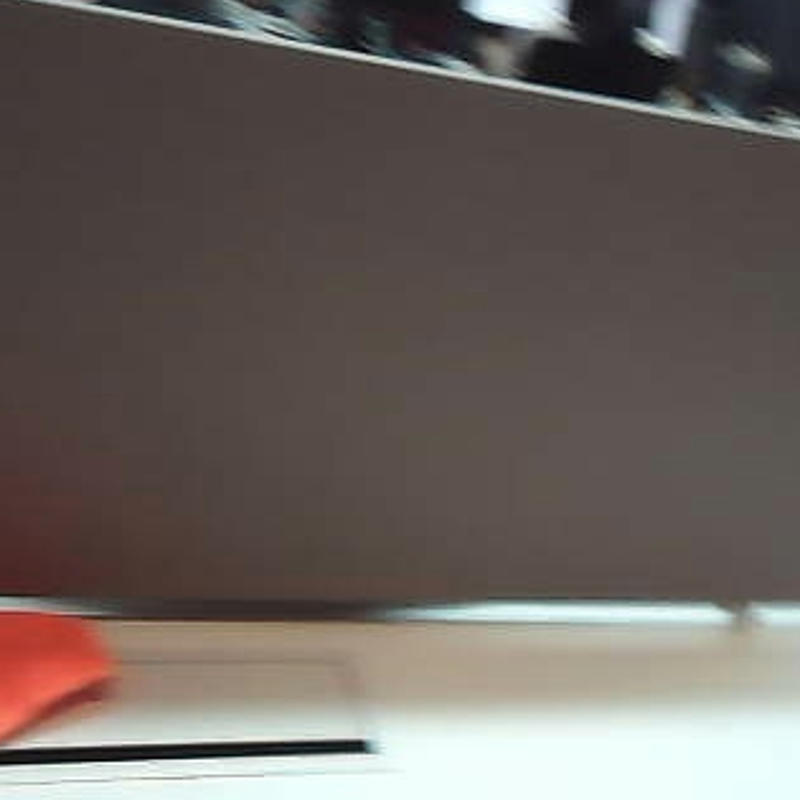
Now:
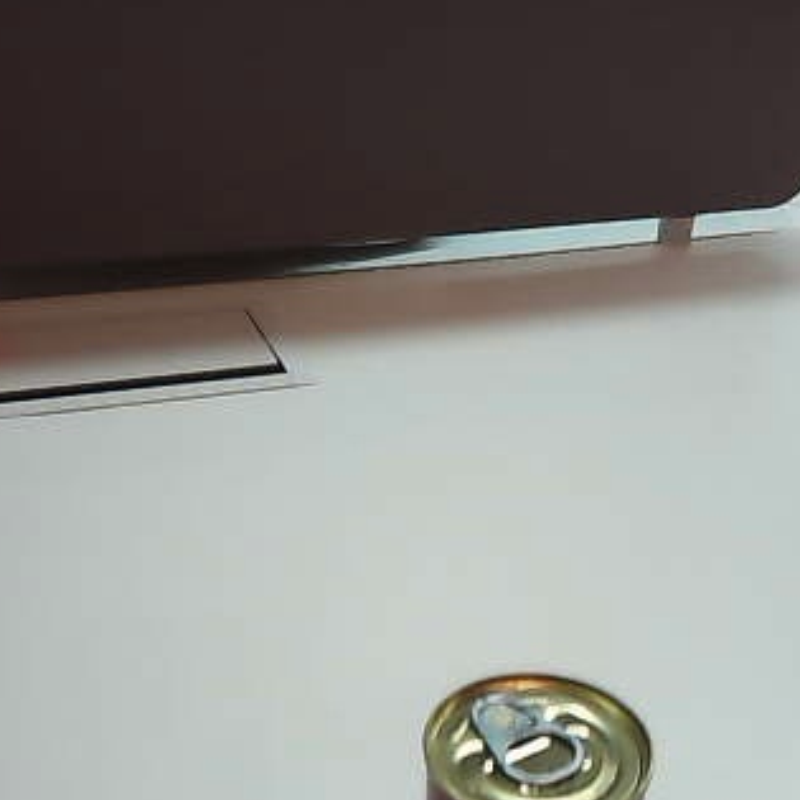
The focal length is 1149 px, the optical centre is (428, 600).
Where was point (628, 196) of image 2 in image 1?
[701, 592]
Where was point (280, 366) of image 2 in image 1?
[366, 745]
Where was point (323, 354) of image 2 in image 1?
[409, 727]
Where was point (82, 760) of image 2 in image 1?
out of view
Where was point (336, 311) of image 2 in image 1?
[423, 677]
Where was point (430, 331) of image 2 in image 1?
[507, 716]
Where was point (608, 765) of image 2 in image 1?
out of view
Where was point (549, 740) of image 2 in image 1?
out of view
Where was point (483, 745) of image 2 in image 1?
out of view
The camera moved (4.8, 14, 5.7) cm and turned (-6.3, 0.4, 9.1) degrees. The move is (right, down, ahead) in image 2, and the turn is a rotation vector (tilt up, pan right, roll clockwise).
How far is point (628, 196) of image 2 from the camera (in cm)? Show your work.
Match in image 1: (701, 592)
Lens distortion: small
With the camera's turn undone = (701, 592) rotated by (6.3, -0.4, -9.1) degrees = (680, 423)
Disparity in y = 423 - 196 = 227 px
Pixels from centre = 423 - 600 = -177 px
Depth = (focal length × move down - pixels from centre × move ahead) / disparity = (1149 × 14 - (-177) × 5.7) / 227 = (16086 - (-1008.9)) / 227 = 17094.9 / 227 = 75.3 cm
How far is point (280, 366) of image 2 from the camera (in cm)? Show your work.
Match in image 1: (366, 745)
Lens distortion: small
With the camera's turn undone = (366, 745) rotated by (6.3, -0.4, -9.1) degrees = (372, 627)
Disparity in y = 627 - 366 = 261 px
Pixels from centre = 627 - 600 = 27 px
Depth = (focal length × move down - pixels from centre × move ahead) / disparity = (1149 × 14 - 27 × 5.7) / 261 = (16086 - 153.9) / 261 = 15932.1 / 261 = 61.0 cm
